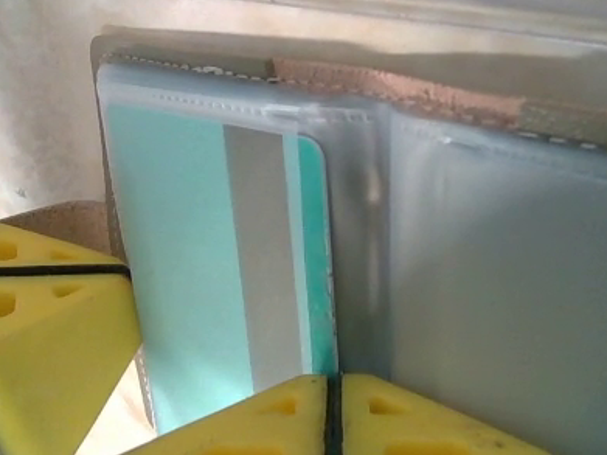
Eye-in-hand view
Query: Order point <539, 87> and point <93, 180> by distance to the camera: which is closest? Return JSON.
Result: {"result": "point <539, 87>"}
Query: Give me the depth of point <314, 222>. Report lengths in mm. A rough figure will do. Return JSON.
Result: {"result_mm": 82}
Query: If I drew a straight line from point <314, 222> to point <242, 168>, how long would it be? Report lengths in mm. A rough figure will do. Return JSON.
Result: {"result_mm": 15}
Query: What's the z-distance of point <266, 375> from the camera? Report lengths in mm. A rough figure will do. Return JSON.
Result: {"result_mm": 102}
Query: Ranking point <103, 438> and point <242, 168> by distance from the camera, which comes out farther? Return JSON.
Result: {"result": "point <103, 438>"}
